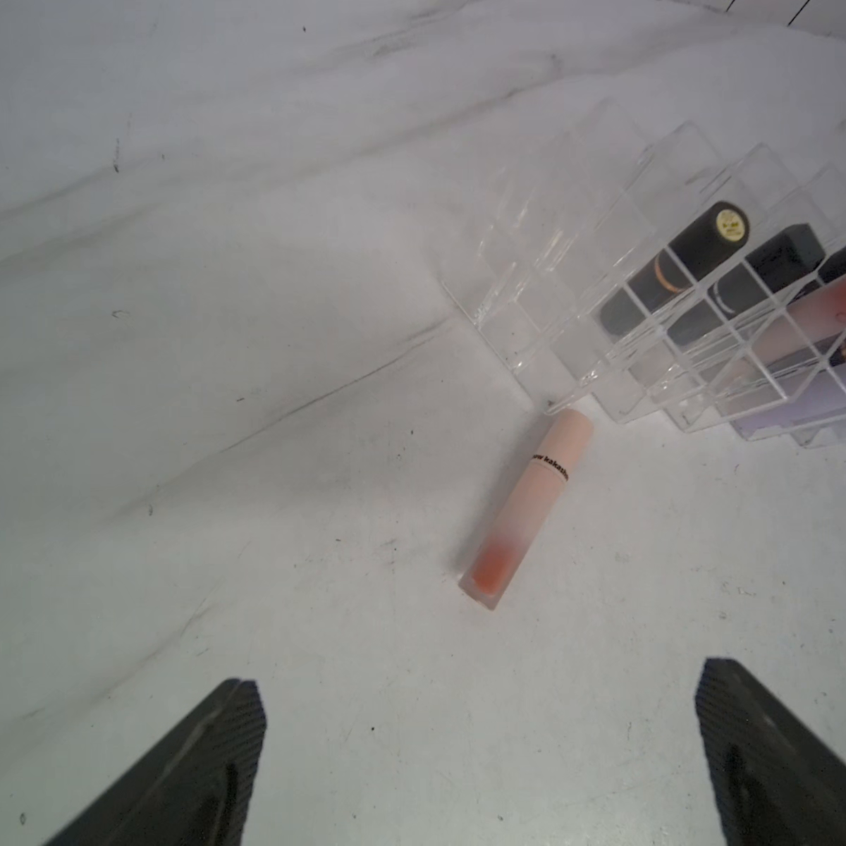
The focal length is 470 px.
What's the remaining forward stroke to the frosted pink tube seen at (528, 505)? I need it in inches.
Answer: About 4.3 inches
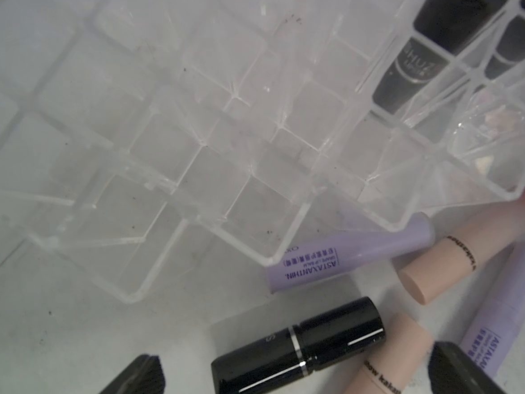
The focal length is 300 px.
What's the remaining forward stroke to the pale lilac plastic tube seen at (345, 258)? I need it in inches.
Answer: About 1.9 inches
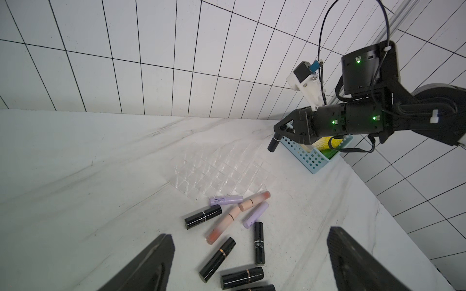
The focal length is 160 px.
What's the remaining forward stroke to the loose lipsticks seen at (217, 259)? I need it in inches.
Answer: About 4.5 inches
